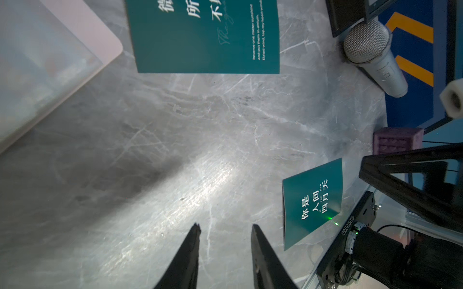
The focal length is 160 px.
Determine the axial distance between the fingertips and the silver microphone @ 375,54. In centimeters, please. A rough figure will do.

About 18 centimeters.

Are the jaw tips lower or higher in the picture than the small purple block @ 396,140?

Lower.

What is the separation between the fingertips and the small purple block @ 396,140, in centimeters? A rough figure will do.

About 38 centimeters.

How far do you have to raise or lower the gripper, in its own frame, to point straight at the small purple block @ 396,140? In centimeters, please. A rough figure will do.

4 centimeters down.

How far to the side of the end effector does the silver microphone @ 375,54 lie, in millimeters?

197 millimeters right.

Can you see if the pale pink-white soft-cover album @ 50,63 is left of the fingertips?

Yes.

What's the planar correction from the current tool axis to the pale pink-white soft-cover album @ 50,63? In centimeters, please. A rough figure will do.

10 centimeters left; 8 centimeters up.

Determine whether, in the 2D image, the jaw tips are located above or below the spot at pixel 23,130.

Below.

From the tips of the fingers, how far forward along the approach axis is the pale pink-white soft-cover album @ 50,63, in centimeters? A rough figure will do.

About 4 centimeters.

